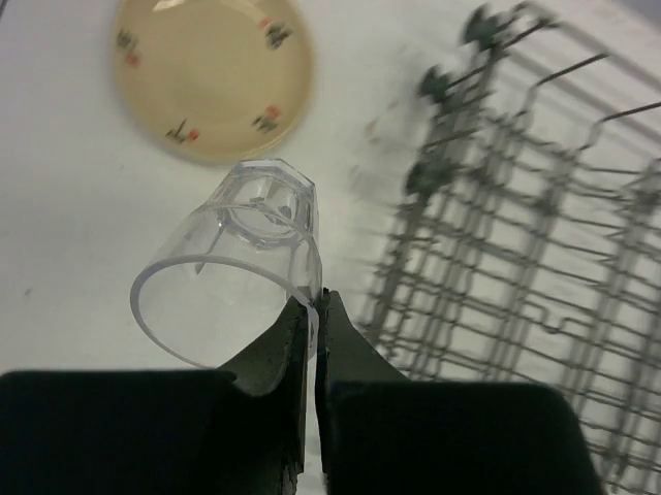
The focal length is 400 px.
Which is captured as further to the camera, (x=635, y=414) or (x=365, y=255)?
(x=635, y=414)

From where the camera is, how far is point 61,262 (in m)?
0.318

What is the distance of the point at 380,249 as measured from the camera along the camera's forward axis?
379mm

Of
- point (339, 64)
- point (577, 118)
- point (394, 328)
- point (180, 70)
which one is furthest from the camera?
point (577, 118)

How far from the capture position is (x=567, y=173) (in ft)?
1.374

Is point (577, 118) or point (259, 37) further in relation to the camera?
point (577, 118)

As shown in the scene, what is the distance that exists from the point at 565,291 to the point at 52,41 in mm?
523

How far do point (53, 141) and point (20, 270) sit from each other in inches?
4.10

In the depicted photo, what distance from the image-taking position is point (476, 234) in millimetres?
398

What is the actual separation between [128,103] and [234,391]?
12.54 inches

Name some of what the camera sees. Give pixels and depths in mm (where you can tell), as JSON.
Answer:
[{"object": "beige patterned plate", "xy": [212, 77], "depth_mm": 318}, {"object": "small clear glass", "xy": [235, 270]}]

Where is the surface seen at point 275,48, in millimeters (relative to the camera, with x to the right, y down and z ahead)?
(-50, -165, 326)

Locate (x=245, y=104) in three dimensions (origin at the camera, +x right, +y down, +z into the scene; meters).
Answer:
(-0.074, -0.119, 0.325)

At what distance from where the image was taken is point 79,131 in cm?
31.3

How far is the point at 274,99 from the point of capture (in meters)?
0.329

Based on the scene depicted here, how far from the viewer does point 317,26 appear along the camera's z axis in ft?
1.147

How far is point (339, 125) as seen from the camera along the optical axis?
0.361 meters

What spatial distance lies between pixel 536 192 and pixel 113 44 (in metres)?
0.397
